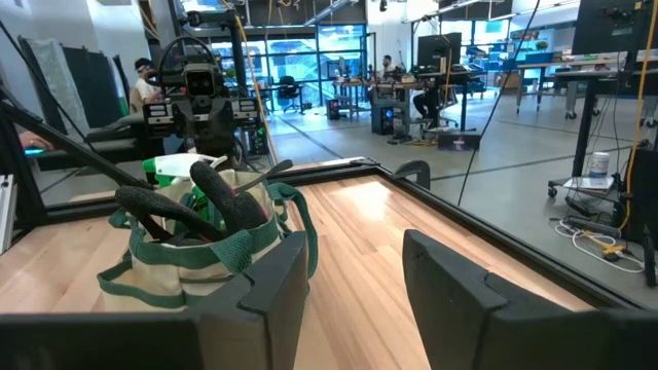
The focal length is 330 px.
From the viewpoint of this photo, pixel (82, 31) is 440.0 cm away.
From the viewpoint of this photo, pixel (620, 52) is 221.9 cm away.
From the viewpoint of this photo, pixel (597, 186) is 233.3 cm away.
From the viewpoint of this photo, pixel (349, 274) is 42.7 cm away.
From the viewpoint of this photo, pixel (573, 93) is 539.3 cm away.
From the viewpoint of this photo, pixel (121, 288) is 23.7 cm away.
